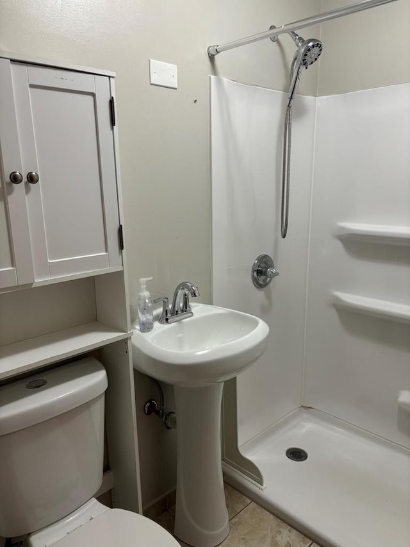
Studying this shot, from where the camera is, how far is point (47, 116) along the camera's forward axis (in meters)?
1.04

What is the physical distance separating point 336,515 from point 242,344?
0.93 meters

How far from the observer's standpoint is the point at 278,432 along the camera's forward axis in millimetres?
2156

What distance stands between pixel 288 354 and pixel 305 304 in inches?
11.2

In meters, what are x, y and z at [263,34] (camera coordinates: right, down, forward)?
(0.21, -0.84, 1.44)

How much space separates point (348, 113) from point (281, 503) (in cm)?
177

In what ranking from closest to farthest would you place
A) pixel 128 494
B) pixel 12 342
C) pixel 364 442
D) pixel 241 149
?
pixel 12 342, pixel 128 494, pixel 241 149, pixel 364 442

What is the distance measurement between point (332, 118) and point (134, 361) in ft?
4.97

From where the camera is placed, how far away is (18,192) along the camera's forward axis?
3.30 feet

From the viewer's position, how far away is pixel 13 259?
1.02 meters

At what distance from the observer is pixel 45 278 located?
3.57ft

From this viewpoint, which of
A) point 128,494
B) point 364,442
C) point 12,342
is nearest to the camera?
point 12,342

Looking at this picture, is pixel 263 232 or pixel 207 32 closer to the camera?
pixel 207 32

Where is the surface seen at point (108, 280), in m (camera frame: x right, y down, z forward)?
(-0.31, 0.02, 1.33)

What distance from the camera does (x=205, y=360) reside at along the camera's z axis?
3.98 ft

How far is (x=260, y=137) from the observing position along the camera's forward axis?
71.5 inches

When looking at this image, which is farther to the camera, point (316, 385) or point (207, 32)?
point (316, 385)

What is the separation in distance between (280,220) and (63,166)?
1.17 metres

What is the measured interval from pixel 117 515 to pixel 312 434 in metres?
1.27

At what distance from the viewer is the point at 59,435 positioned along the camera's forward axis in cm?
117

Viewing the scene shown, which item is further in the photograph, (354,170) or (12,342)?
(354,170)

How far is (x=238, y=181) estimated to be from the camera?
1763 mm

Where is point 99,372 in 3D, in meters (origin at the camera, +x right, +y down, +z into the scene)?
(-0.33, 0.31, 1.28)
